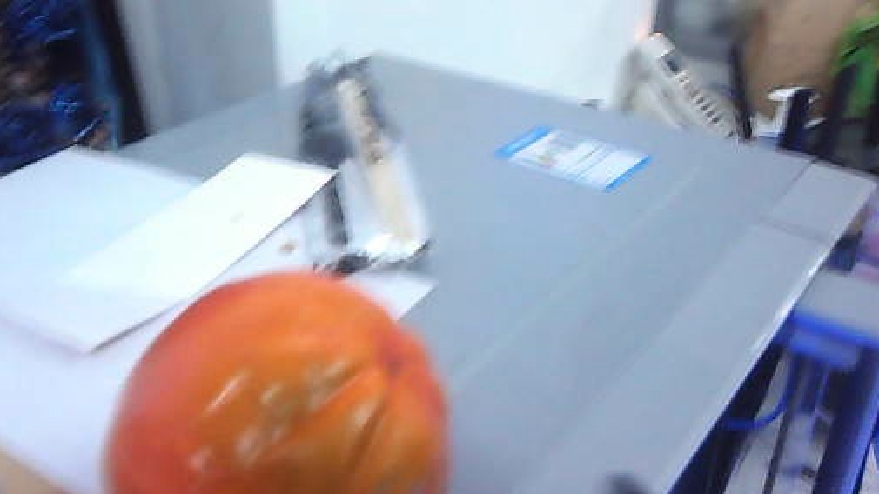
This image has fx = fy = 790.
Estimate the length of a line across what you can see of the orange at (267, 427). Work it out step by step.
Actual size: about 6.9 cm
Endpoints: (114, 427), (448, 427)
Size in pixels = 448 - 114 = 334 px
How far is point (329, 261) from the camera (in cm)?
30.8
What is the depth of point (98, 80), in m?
0.564
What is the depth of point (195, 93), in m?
0.728
